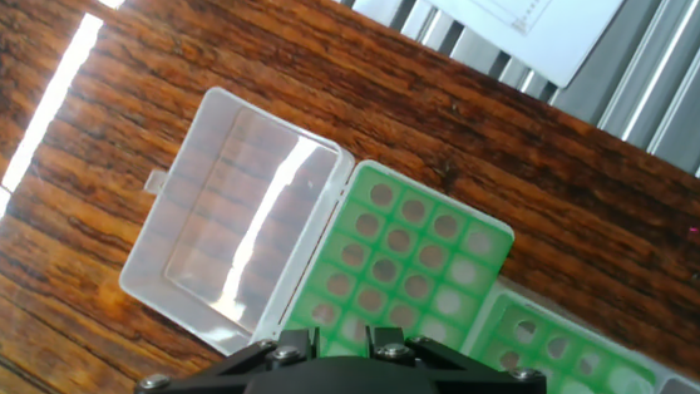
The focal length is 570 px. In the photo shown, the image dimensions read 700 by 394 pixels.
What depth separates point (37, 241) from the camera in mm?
432

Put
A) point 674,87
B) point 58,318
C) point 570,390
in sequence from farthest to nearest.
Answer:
point 58,318
point 674,87
point 570,390

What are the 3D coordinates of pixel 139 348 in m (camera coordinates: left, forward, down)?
(0.158, 0.432, 0.113)

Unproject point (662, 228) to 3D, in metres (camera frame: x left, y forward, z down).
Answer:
(-0.225, 0.410, 0.023)

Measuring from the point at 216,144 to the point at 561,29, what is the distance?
257 millimetres

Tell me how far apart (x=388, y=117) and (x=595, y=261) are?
183 mm

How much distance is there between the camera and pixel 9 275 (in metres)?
0.43

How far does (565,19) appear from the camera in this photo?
405 mm

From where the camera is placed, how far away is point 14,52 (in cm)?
42.5

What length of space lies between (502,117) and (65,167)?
327mm

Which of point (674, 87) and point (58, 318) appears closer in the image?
point (674, 87)

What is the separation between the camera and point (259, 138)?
1.367ft

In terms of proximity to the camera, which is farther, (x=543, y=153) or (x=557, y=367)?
(x=543, y=153)

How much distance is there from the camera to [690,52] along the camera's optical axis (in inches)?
15.97

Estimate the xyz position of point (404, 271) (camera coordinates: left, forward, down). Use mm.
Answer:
(-28, 286, 38)

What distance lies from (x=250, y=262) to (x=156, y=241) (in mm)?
95

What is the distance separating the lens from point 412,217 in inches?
11.24

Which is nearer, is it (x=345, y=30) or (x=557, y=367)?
(x=557, y=367)

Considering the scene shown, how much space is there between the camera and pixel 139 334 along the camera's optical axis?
43.1 cm

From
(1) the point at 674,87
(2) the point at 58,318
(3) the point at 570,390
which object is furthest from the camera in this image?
(2) the point at 58,318

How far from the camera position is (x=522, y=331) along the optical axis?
0.28 metres

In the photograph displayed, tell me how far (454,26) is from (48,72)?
304mm

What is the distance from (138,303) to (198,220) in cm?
9.7
